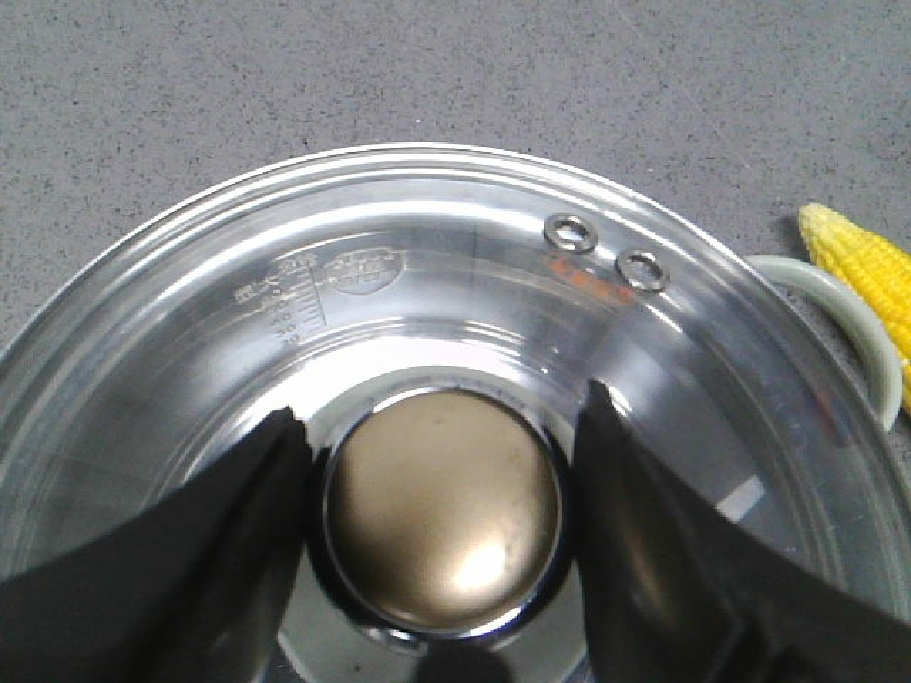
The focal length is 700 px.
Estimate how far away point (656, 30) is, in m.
0.46
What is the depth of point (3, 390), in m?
0.18
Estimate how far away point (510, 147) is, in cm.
40.5
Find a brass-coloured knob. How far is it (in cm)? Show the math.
Location: (444, 518)
Edges: (444, 390), (444, 632)
Apparent size = 632 - 390 = 242 px
Actual size: about 3.6 cm
Distance from the camera = focal length * actual size / apparent size = 700 * 3.6 / 242 = 10.4 cm
